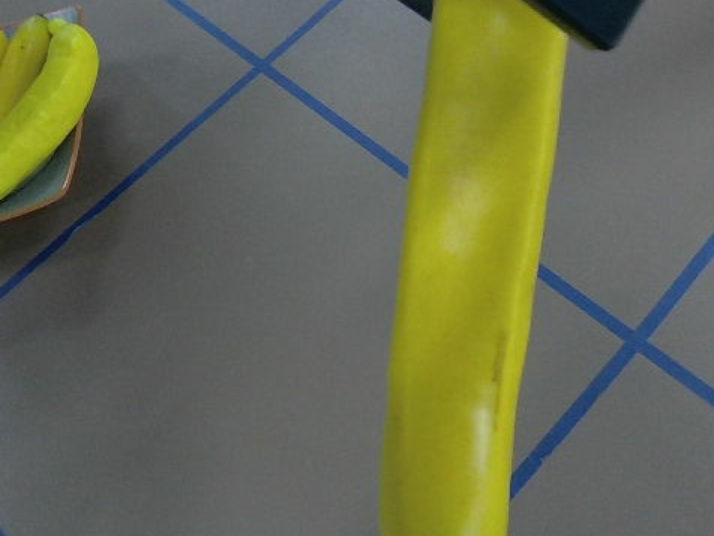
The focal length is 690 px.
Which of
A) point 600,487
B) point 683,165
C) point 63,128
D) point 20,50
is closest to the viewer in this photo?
point 600,487

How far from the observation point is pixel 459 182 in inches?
6.56

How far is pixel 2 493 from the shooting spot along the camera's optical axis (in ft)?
1.68

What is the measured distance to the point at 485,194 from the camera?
0.544 ft

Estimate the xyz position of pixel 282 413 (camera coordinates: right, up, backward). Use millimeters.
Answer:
(-52, -103, -497)

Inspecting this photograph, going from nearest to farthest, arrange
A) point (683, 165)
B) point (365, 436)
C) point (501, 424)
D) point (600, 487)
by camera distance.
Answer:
point (501, 424) < point (600, 487) < point (365, 436) < point (683, 165)

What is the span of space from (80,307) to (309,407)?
0.700 feet

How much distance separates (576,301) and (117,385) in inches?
13.61

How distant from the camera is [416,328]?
0.550 ft

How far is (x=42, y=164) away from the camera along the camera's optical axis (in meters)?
0.57

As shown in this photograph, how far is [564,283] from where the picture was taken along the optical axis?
495 mm

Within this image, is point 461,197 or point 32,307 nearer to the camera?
point 461,197

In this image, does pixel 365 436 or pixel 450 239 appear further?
pixel 365 436

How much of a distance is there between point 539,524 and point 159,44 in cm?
54.4

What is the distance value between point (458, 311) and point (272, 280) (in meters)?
0.39

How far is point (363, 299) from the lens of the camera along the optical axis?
0.52m

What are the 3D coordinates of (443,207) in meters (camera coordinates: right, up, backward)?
(0.021, 0.015, -0.167)

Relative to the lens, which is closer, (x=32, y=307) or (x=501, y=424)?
(x=501, y=424)

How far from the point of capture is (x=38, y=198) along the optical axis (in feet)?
1.78

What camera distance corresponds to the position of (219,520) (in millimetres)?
474

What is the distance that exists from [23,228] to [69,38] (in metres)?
0.17

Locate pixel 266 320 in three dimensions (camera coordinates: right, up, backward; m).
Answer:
(-0.069, -0.040, -0.530)

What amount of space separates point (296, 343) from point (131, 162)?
0.24 m
